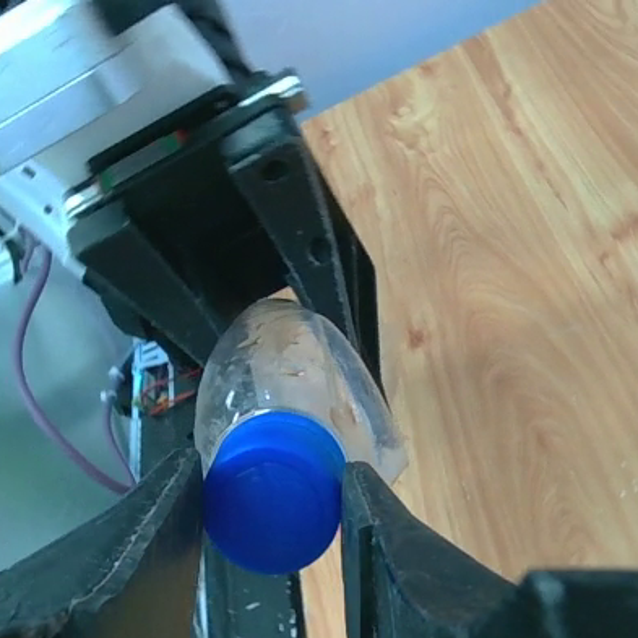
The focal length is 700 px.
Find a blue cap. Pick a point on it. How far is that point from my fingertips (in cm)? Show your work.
Where the fingertips would meet: pixel (271, 470), depth: about 14.9 cm
Blue cap: pixel (270, 494), depth: about 13.8 cm
Forward = object depth - fingertip depth = 13.8 - 14.9 = -1.1 cm
Right of the fingertips: about 0.0 cm
Down from the fingertips: about 0.4 cm
Distance = sqrt(forward^2 + right^2 + down^2) = sqrt((-1.1)^2 + 0.0^2 + 0.4^2) = 1.2 cm
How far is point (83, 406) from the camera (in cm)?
64.4
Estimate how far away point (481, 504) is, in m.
0.425
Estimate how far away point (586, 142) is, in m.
0.547
